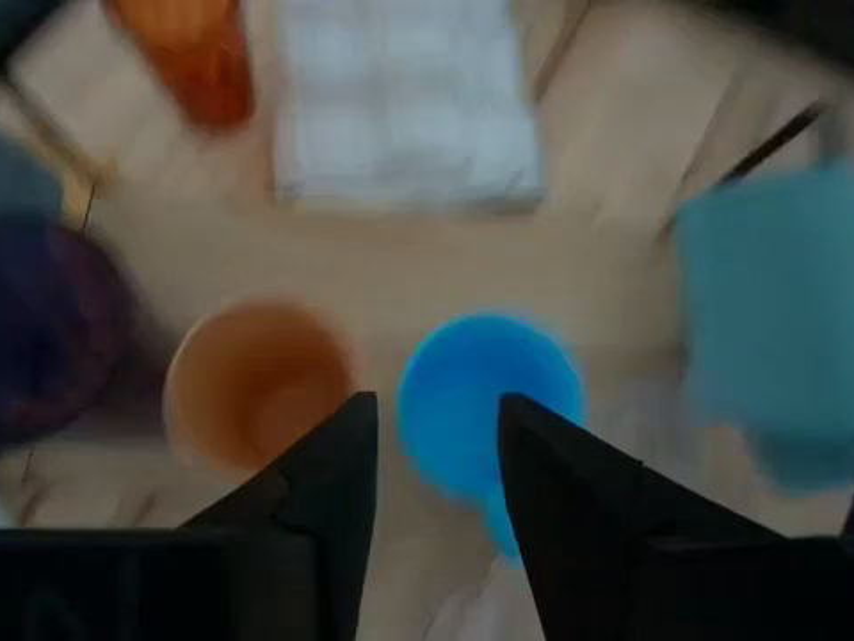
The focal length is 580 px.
I need to move sideways to line up with the orange cup at pixel column 258, row 376, and the move is 7.7 cm left.
The orange cup at pixel column 258, row 376 lies ahead of the gripper tips, along the gripper axis, by 16.0 cm.
